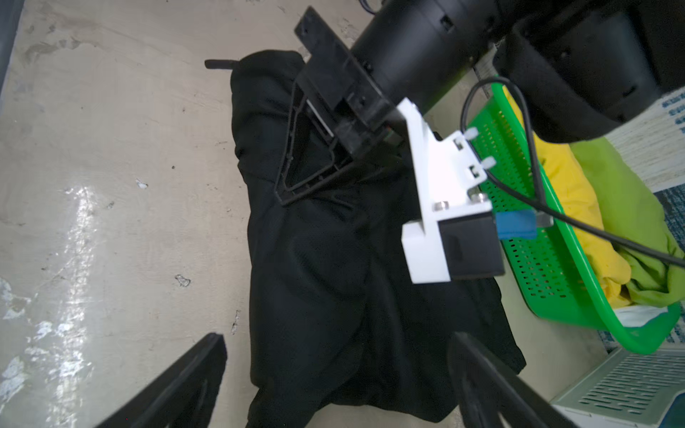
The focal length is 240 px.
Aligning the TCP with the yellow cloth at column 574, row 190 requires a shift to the right.
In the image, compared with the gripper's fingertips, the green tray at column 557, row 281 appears higher.
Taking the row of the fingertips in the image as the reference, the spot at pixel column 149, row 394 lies below it.
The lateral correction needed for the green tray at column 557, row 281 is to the right.
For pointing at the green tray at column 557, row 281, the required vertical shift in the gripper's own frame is down.
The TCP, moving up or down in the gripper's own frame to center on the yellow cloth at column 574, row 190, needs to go 2.3 centimeters down.
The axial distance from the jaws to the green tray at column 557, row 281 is 17.5 centimeters.
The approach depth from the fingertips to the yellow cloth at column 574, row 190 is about 21.8 centimeters.
